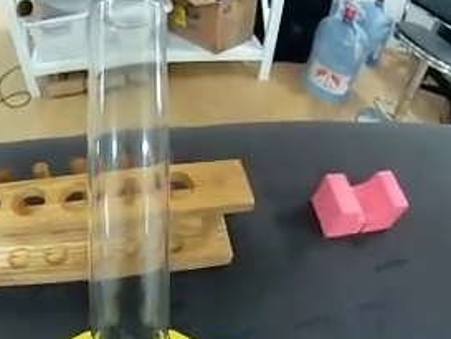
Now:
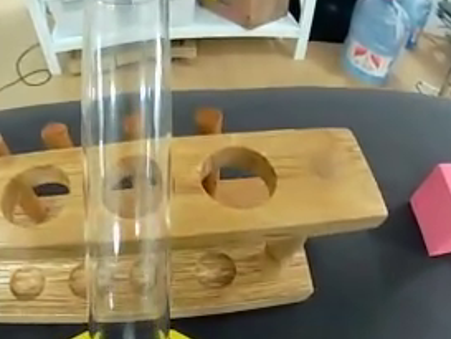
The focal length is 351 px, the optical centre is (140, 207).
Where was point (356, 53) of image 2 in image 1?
[317, 73]
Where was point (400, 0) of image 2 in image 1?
[361, 21]
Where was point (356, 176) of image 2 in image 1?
[238, 184]
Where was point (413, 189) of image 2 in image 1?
[313, 192]
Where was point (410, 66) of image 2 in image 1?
[370, 83]
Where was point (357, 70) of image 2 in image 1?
[319, 89]
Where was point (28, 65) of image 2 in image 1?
[9, 87]
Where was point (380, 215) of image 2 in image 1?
[251, 203]
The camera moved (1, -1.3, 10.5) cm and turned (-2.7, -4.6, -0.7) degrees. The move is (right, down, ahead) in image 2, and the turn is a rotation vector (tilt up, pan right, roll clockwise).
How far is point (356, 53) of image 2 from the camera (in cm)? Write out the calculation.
Match in image 1: (317, 73)
Lens distortion: too large to triangulate
Depth ≈ 124.5 cm
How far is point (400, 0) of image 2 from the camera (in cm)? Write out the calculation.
Match in image 1: (361, 21)
Lens distortion: too large to triangulate
Depth ≈ 116.9 cm
